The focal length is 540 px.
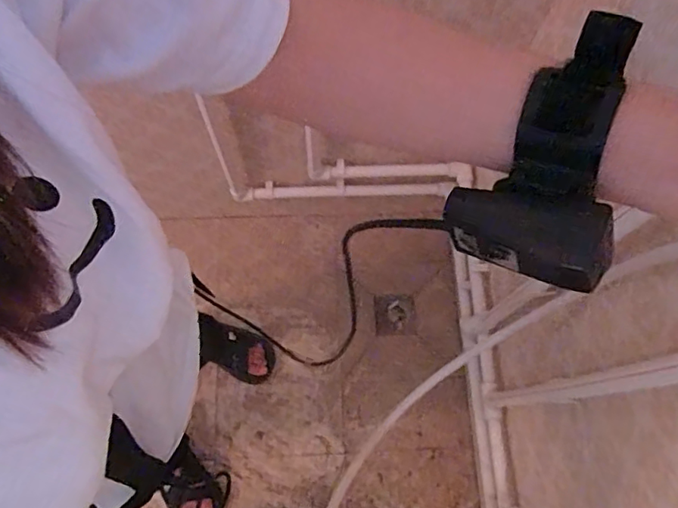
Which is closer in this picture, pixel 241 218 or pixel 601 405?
pixel 601 405

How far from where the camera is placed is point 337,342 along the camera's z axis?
4.530ft

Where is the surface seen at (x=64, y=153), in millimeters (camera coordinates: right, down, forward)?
(-109, -40, 214)

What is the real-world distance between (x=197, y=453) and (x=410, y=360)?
56.9 cm

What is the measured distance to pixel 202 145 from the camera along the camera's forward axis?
1.082m

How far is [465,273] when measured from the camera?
118.0 cm

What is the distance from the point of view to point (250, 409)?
1.340 meters

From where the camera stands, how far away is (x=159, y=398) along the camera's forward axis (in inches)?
18.37

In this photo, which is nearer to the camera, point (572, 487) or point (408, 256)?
point (572, 487)

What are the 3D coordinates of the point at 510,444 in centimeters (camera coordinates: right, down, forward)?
(31.0, 34.4, 97.8)

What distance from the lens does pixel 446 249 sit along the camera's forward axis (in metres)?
1.420

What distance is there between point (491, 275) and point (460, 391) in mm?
357

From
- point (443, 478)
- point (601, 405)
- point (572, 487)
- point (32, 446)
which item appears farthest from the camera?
point (443, 478)

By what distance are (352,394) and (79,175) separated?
3.885 feet

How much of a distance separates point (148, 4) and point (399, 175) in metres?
0.981

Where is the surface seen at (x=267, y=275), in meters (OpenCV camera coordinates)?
(-0.192, 0.058, 1.454)

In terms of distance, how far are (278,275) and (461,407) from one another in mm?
575

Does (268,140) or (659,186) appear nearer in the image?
(659,186)

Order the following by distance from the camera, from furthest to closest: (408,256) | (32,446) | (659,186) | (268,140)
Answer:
(408,256) > (268,140) > (32,446) > (659,186)

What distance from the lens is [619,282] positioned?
1.964ft

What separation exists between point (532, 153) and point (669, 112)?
5.2 centimetres

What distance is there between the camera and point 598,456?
0.688 meters

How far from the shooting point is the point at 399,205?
144.4 cm
